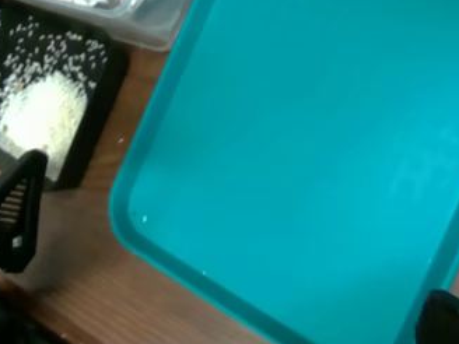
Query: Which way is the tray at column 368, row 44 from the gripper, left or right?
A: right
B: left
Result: A
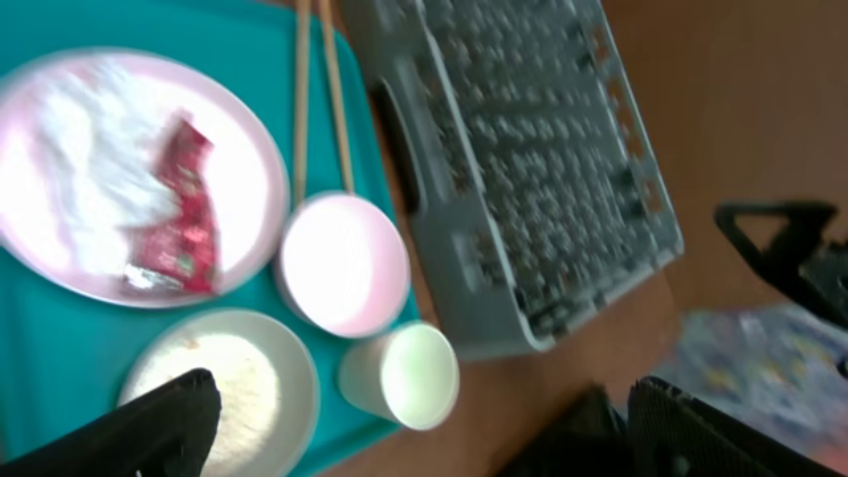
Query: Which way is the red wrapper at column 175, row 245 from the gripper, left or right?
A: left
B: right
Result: A
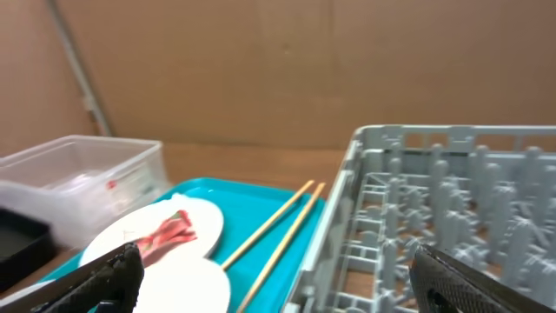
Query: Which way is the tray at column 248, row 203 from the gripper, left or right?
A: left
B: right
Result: A
